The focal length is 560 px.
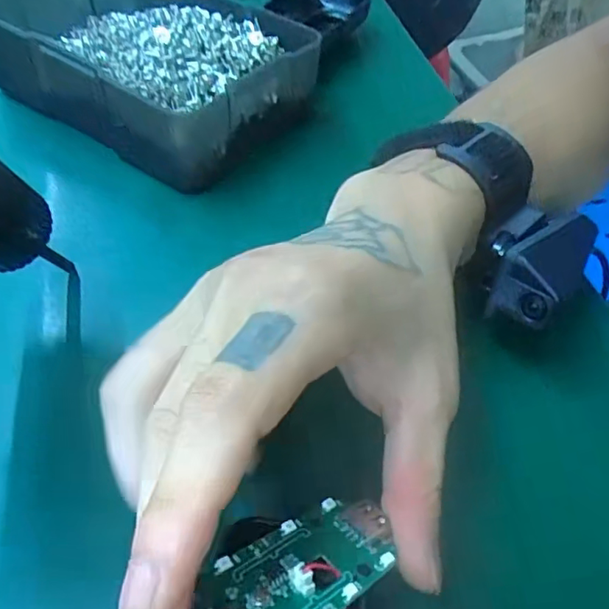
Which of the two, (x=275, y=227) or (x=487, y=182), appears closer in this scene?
(x=487, y=182)

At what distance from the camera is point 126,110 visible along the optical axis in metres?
0.279

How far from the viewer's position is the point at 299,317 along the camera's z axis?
13.7 cm

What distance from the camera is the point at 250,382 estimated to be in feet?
0.409

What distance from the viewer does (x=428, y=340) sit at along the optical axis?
0.169 metres

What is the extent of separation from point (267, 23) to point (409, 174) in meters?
0.169

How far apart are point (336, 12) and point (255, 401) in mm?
374

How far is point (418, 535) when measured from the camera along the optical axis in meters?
0.160

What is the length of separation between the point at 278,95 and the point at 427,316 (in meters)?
0.187

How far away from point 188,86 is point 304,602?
253 mm

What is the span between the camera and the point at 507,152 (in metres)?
0.224

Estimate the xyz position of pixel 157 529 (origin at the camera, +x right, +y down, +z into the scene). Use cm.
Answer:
(-3.0, 4.6, 11.4)

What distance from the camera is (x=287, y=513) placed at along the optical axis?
172 mm

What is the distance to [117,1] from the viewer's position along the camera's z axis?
1.182ft

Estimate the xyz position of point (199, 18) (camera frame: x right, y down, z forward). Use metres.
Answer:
(-0.059, -0.160, 0.328)

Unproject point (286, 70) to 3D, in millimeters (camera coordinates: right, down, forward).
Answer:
(-9, -122, 302)

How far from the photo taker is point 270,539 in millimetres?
161

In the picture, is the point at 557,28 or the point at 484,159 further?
the point at 557,28

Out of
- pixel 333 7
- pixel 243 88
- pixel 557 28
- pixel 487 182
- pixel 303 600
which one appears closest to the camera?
pixel 303 600

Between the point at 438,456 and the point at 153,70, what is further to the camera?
the point at 153,70

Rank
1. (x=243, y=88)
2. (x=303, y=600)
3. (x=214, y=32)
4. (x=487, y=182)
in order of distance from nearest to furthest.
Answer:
1. (x=303, y=600)
2. (x=487, y=182)
3. (x=243, y=88)
4. (x=214, y=32)

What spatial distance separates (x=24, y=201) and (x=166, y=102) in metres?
0.114

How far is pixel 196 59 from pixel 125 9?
8.8 cm
